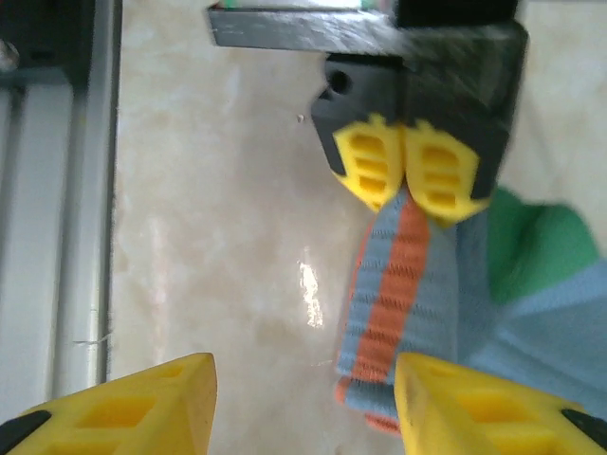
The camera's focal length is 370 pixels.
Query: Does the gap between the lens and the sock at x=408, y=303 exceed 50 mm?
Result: yep
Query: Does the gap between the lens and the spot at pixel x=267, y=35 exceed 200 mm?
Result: nope
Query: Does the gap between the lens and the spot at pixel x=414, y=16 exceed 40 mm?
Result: yep
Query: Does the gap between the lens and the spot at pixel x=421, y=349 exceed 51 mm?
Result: yep
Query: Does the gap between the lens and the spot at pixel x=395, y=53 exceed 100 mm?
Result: nope
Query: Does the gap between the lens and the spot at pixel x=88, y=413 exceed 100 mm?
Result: nope
